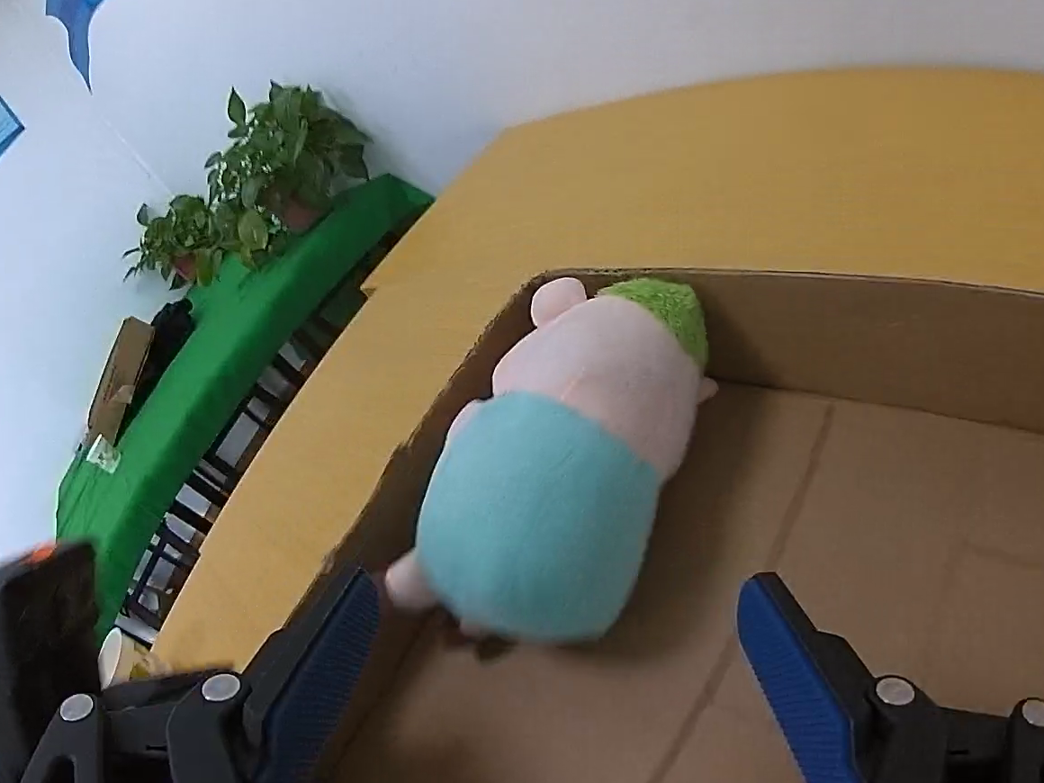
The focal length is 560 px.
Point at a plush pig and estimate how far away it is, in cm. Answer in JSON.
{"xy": [539, 507], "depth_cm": 22.4}
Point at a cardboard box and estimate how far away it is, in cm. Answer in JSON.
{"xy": [134, 340], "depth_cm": 105.0}
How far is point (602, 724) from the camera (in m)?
0.221
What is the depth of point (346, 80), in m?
0.884
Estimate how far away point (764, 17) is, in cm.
52.8
